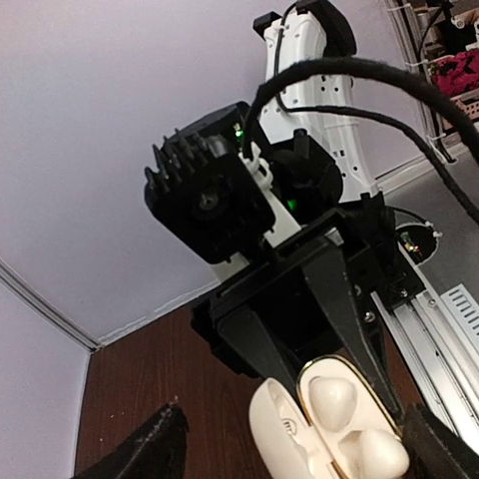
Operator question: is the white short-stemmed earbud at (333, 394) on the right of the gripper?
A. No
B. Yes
B
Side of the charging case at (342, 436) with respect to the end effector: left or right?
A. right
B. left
A
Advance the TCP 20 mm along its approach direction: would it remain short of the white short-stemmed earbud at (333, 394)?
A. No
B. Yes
A
